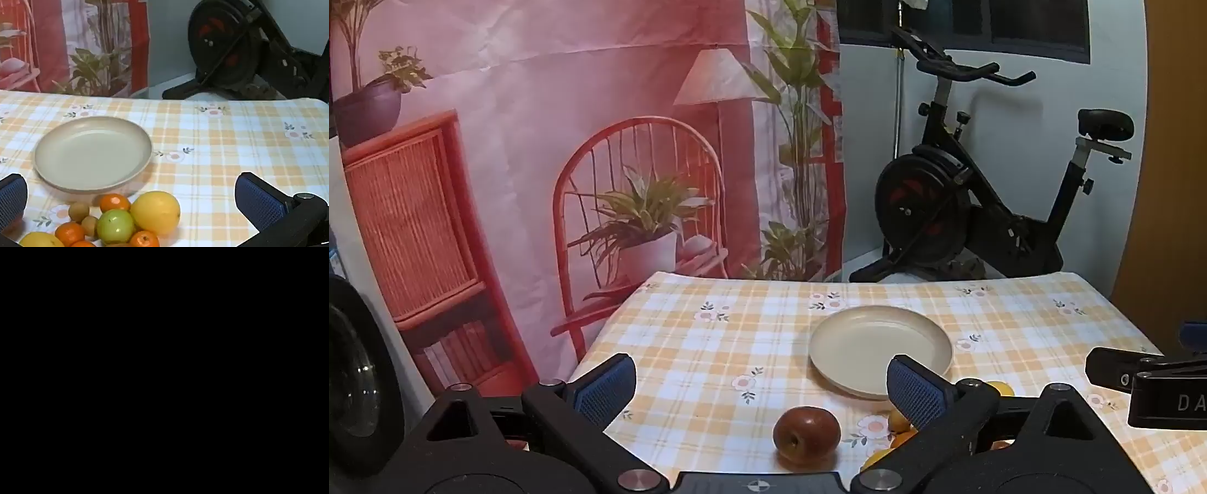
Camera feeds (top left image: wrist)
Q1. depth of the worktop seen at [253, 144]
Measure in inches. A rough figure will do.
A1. 21 inches

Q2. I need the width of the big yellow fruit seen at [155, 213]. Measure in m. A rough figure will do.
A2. 0.06 metres

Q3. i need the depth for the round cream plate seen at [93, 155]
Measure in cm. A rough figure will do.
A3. 54 centimetres

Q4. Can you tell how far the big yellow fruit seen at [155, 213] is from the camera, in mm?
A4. 370 millimetres

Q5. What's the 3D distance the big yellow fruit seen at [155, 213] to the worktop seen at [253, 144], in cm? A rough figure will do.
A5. 27 centimetres

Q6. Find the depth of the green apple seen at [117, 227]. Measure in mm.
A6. 366 millimetres

